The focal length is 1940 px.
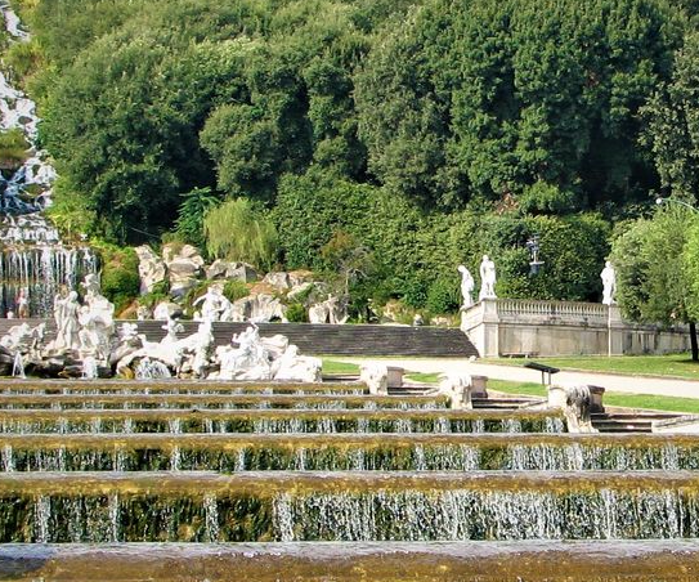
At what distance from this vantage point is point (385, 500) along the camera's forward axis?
22.8m

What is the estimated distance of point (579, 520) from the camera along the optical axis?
75.8 ft

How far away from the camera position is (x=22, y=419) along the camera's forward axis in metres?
33.5

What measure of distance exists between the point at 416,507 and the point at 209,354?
31.9 meters

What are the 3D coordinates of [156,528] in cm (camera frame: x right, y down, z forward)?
(-224, 275, 2255)

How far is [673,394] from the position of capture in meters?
44.7

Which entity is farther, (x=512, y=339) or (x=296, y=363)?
(x=512, y=339)

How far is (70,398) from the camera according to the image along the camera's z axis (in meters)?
39.0

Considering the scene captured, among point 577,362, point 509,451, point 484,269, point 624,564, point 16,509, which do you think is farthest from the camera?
point 484,269

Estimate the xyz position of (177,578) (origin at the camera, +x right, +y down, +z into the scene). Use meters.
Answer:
(-1.52, 2.54, 17.17)

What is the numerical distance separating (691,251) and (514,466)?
3674 centimetres

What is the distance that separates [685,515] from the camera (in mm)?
23065

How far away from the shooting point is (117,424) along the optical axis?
33.6 m

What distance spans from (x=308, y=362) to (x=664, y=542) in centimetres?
3113

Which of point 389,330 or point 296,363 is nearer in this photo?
point 296,363

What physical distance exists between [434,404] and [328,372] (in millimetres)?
16866

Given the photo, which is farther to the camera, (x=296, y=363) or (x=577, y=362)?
(x=577, y=362)

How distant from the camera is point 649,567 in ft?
58.3

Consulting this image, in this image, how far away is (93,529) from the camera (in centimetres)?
2242

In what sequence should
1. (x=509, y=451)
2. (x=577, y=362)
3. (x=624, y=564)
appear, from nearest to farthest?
(x=624, y=564), (x=509, y=451), (x=577, y=362)

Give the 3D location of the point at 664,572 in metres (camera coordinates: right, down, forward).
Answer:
(2.90, 2.59, 17.68)

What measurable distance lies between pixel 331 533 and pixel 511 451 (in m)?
7.16

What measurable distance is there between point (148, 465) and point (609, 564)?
1237 centimetres
